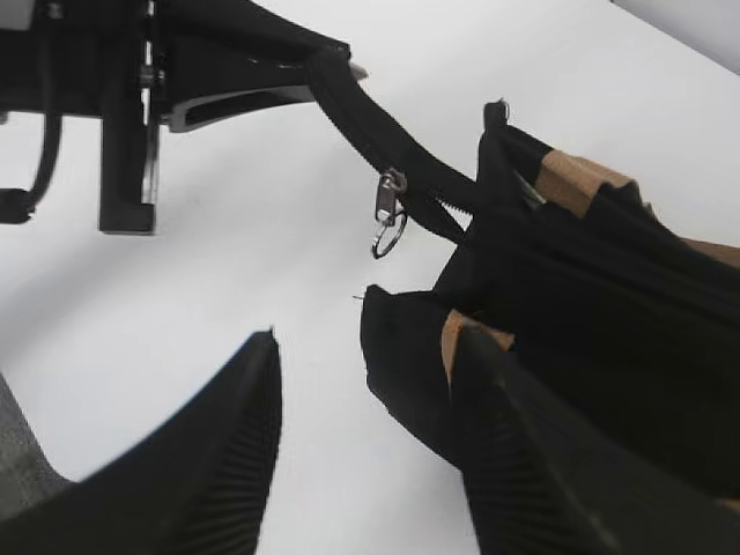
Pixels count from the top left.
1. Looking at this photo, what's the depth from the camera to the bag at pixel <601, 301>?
20.7 cm
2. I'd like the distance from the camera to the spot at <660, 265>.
21.3 cm
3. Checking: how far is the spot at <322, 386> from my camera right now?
40.3 cm
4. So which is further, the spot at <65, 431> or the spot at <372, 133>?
the spot at <65, 431>
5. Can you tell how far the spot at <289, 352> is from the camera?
41.7 cm
